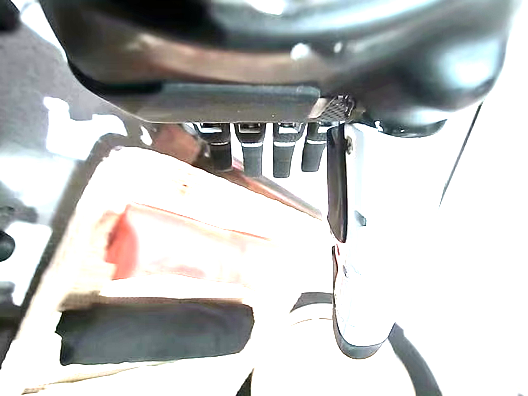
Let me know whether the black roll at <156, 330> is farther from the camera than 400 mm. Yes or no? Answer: No.
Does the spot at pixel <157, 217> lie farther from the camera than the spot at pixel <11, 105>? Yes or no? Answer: No.
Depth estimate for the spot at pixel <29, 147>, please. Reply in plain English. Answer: The camera's distance to the spot at pixel <29, 147> comes out to 459 mm.
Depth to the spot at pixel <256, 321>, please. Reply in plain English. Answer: The estimated depth of the spot at pixel <256, 321> from the camera is 416 mm.
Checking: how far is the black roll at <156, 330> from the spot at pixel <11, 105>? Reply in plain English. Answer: The distance separating the black roll at <156, 330> and the spot at pixel <11, 105> is roughly 445 mm.
